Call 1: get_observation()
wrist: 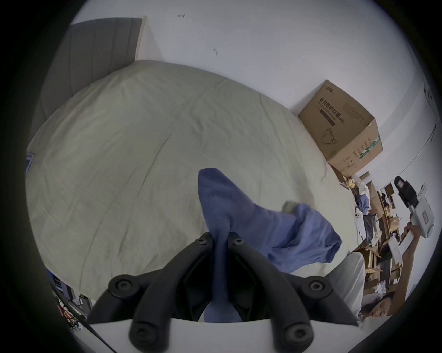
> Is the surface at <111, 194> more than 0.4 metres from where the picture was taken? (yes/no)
No
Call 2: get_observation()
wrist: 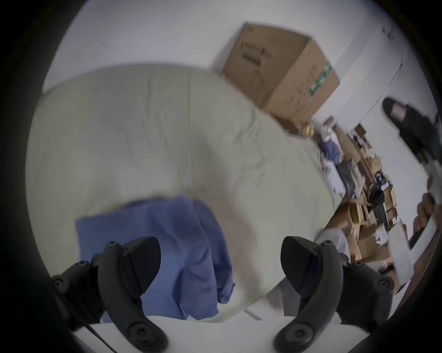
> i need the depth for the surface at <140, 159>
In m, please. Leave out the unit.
0.228
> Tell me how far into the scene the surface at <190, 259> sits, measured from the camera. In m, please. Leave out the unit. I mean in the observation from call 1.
0.069
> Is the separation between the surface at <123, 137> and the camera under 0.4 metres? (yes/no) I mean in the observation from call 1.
Yes
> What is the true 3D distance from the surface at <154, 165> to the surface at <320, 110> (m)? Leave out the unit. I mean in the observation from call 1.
1.239
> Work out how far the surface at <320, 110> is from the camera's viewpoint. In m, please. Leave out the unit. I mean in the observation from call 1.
0.794
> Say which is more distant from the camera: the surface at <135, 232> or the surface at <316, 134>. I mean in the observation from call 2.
surface at <316, 134>
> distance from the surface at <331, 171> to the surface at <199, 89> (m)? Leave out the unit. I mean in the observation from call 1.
0.910
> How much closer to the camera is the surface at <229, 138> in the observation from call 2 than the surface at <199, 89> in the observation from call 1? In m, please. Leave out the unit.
0.133
